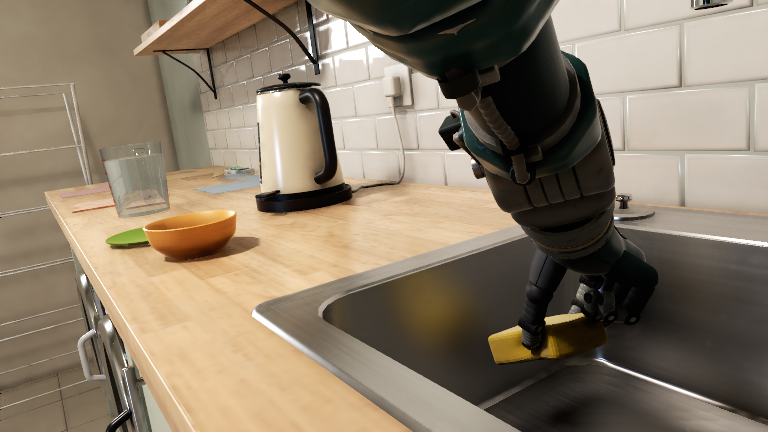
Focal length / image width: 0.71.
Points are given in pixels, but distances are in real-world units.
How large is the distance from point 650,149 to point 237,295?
53.9 centimetres

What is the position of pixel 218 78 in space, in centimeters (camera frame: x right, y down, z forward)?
(-61.6, -51.2, 204.2)

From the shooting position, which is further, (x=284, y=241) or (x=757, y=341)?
(x=284, y=241)

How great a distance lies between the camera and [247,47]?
68.76 inches

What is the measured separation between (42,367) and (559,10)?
279.1 centimetres

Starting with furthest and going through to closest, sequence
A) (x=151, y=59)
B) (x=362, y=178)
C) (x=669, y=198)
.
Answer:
1. (x=151, y=59)
2. (x=362, y=178)
3. (x=669, y=198)

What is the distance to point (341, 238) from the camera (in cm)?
72.6

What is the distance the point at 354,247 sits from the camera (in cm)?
67.1

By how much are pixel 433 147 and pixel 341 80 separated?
1.188 feet

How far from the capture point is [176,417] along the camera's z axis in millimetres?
350

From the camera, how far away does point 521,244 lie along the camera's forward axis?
629mm

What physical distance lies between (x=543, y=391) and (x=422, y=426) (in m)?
0.386

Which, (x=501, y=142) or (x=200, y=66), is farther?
(x=200, y=66)

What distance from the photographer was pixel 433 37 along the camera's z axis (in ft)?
0.486

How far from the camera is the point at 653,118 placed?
2.273 ft

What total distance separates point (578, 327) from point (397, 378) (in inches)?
8.42

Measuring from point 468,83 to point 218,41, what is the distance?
194.1cm

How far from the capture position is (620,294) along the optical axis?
462 millimetres

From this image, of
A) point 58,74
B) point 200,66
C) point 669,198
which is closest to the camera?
point 669,198

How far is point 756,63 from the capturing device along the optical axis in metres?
0.586

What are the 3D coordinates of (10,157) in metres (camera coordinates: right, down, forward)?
(-1.662, -0.260, 2.439)

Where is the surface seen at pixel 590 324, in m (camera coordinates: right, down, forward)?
(0.182, 0.095, 0.483)

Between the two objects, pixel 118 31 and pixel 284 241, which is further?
pixel 118 31
